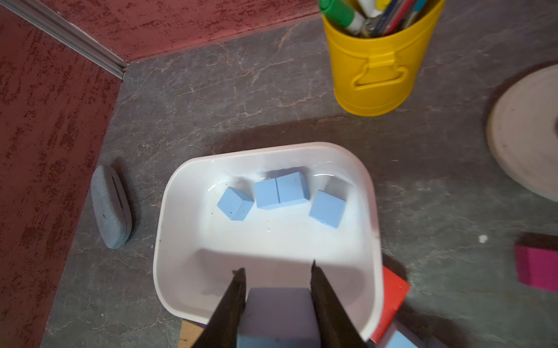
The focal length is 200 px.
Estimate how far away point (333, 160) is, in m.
0.20
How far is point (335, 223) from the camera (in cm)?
19.9
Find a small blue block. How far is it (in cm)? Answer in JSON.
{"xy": [235, 203], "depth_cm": 24.8}
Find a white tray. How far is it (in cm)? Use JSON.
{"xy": [204, 245], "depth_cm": 28.5}
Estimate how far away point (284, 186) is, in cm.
22.8
